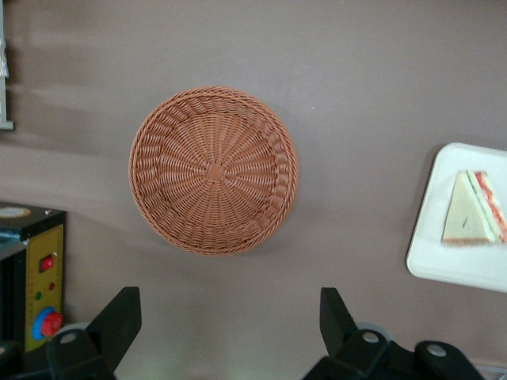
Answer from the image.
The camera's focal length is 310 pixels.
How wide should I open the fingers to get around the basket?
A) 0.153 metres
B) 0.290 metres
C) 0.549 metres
B
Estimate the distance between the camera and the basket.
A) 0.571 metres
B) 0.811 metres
A
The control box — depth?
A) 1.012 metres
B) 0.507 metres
B
